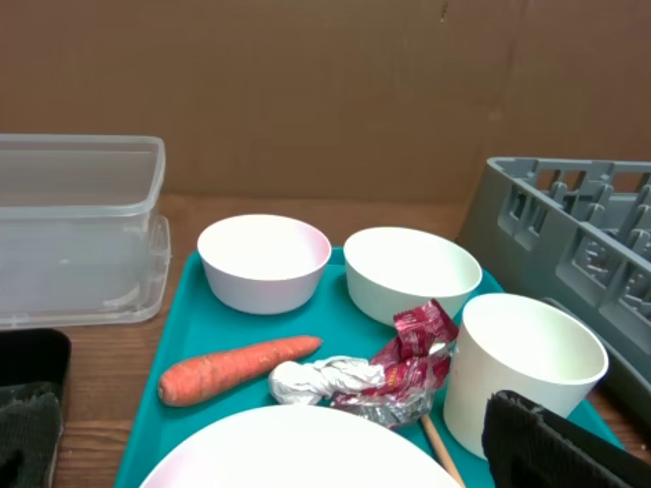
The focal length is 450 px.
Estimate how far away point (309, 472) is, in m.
0.25
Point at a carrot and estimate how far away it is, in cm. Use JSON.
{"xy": [211, 372], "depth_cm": 29.4}
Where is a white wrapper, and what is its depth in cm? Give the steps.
Pixel: (304, 383)
Edge pixels: (269, 386), (384, 373)
Apparent size = sqrt((384 - 269)^2 + (386 - 373)^2) = 116 px
Real size ≈ 7.9 cm
Depth = focal length * real size / apparent size = 450 * 7.9 / 116 = 30.6 cm
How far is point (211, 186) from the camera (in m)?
0.61
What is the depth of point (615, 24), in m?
0.54
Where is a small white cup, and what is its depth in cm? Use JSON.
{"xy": [530, 352], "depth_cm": 28.4}
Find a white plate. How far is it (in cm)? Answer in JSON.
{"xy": [279, 450], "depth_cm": 26.3}
